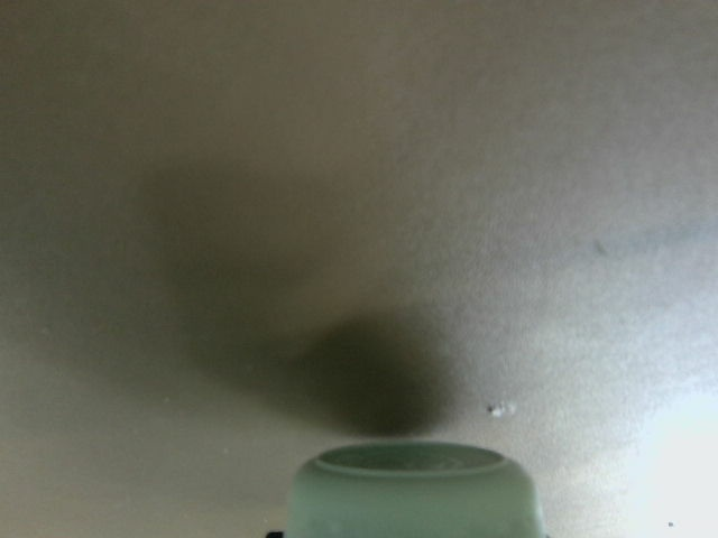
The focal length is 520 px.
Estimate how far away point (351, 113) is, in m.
0.068
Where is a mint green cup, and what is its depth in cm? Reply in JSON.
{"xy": [383, 490], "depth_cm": 9.9}
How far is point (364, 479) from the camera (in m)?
0.102
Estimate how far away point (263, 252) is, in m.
0.088
